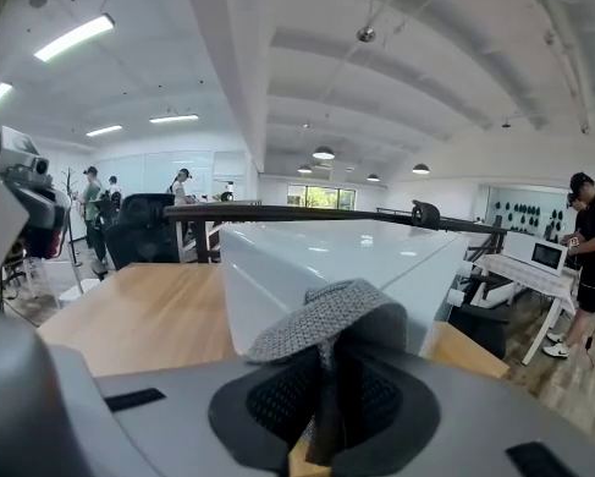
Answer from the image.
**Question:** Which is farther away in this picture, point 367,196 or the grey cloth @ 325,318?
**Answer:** point 367,196

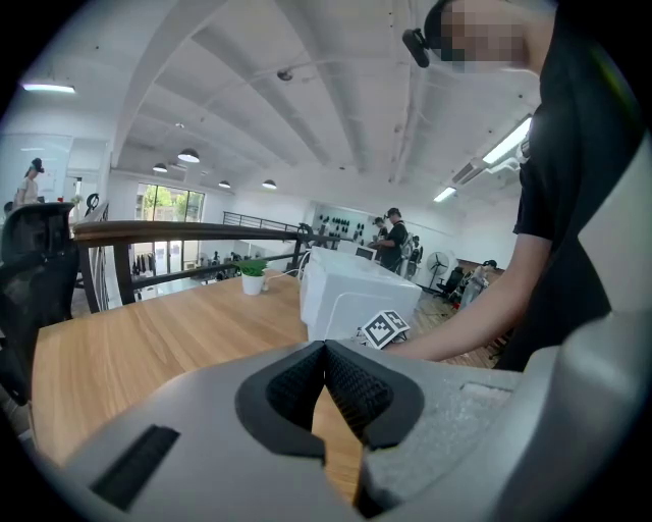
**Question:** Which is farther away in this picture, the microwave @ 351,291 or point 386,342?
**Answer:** the microwave @ 351,291

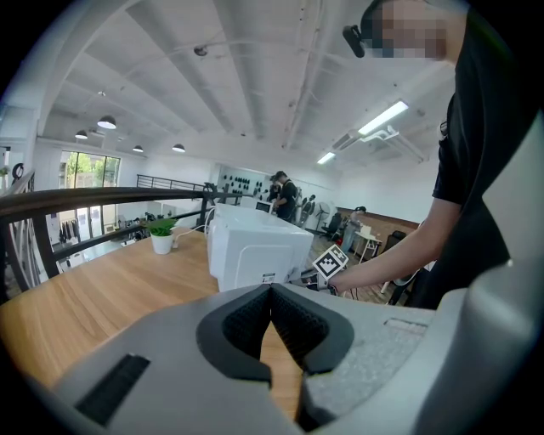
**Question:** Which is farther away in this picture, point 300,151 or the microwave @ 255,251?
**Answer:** point 300,151

